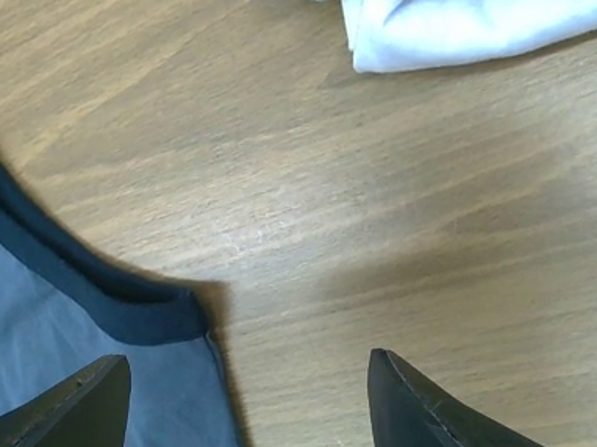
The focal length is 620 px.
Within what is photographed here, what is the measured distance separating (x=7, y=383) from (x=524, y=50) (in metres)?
0.246

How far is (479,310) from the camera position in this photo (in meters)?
0.205

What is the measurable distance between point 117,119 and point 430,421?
0.186 metres

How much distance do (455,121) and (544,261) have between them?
0.172 ft

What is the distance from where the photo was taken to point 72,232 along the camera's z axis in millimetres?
254

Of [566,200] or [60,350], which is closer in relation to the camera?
[566,200]

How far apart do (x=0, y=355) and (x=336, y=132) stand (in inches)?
7.14

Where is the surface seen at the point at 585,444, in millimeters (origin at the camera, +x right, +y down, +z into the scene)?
(93, 72, 197)

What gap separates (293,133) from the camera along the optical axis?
220 millimetres

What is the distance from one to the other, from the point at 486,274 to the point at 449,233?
0.018 metres

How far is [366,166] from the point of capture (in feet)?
0.698

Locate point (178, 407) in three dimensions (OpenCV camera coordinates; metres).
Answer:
(-0.048, 0.073, 0.239)

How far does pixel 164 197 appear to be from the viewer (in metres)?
0.238

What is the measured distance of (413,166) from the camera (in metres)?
0.208

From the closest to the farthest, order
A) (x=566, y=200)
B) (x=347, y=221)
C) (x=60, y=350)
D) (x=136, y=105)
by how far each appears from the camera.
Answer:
1. (x=566, y=200)
2. (x=347, y=221)
3. (x=136, y=105)
4. (x=60, y=350)

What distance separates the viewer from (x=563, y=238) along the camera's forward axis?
0.195 metres

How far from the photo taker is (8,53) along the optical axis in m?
0.255

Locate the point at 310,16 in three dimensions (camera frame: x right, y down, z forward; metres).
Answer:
(0.004, -0.069, 0.215)

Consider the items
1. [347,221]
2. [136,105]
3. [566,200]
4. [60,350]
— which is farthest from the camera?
[60,350]

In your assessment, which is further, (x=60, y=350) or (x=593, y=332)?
(x=60, y=350)

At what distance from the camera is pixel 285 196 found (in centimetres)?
22.2

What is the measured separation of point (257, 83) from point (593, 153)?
111 millimetres
